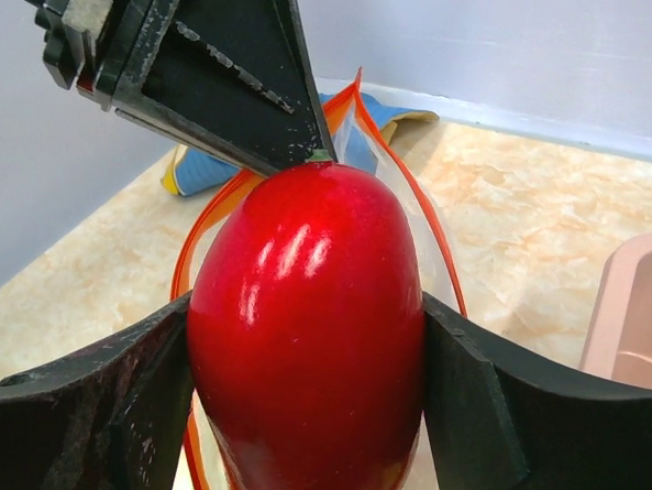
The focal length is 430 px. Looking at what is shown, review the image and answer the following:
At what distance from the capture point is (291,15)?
0.132 meters

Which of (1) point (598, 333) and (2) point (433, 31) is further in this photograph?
(2) point (433, 31)

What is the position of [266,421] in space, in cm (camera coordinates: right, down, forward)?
(-1.4, 4.2, 10.1)

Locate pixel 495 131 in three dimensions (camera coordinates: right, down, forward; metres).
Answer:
(0.216, -0.145, 0.552)

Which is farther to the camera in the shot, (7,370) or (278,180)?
(7,370)

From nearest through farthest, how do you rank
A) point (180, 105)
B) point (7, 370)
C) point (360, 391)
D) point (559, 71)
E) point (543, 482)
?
point (543, 482)
point (360, 391)
point (180, 105)
point (7, 370)
point (559, 71)

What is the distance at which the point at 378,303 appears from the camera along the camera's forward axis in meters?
0.103

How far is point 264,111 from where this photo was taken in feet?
0.455

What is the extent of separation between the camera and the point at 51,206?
2.047 feet

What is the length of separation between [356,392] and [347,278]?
0.027 metres

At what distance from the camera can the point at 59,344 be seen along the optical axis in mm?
456

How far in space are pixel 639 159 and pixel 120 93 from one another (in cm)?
54.0

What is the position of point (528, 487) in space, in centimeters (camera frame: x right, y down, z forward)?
(3.4, 4.1, 7.2)

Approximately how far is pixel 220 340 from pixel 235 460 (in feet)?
0.116

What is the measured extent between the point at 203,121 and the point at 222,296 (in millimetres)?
58

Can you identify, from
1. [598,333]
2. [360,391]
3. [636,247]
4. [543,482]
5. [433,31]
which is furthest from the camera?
[433,31]

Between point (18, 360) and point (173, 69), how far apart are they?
0.472 metres

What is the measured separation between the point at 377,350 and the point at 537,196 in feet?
1.381

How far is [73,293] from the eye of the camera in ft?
1.657

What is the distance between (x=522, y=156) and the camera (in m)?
0.505

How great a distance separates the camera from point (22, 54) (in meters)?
0.535

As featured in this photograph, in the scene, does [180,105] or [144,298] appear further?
[144,298]

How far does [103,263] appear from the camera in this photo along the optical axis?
0.529 meters
